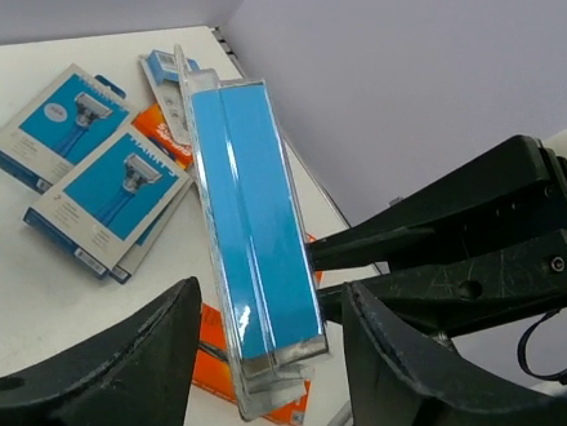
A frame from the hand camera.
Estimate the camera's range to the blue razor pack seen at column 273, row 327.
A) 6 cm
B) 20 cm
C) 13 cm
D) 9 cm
C) 13 cm

